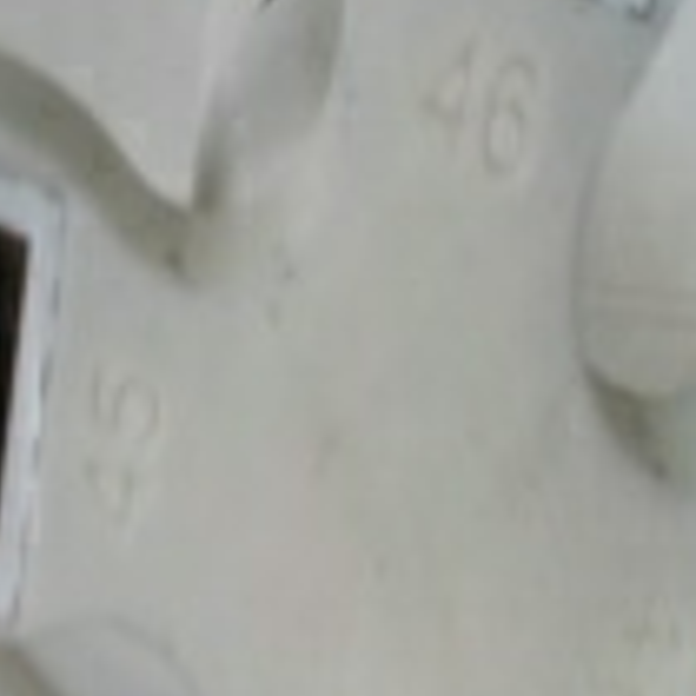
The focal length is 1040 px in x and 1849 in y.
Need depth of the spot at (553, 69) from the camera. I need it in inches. Roughly 3.5 in from the viewpoint.
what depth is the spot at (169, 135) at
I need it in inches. 7.6 in from the camera.
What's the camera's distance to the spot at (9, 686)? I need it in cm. 21.3 cm, roughly.
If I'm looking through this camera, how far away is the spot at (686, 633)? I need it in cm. Around 10.2 cm.
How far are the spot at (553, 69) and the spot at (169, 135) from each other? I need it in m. roughly 0.117 m
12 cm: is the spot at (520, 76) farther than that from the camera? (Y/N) N
